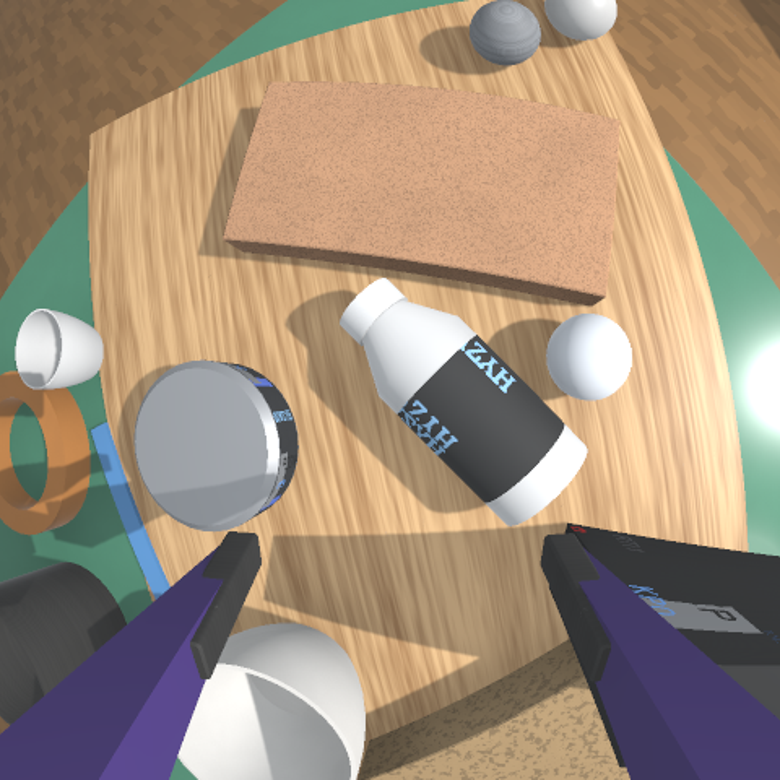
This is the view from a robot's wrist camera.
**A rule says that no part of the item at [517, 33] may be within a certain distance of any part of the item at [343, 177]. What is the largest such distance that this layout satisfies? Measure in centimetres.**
3 cm

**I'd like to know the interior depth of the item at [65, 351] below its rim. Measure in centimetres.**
4 cm

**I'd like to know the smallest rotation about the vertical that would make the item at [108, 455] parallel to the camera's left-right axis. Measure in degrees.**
68°

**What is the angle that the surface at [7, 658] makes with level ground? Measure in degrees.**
88°

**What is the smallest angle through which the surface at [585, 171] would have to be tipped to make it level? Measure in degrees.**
0°

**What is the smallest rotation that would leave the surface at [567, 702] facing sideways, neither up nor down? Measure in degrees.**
90°

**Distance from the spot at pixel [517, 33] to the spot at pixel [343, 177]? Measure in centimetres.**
12 cm

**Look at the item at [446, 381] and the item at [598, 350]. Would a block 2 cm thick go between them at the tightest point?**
no

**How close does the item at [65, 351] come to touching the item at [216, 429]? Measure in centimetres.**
6 cm

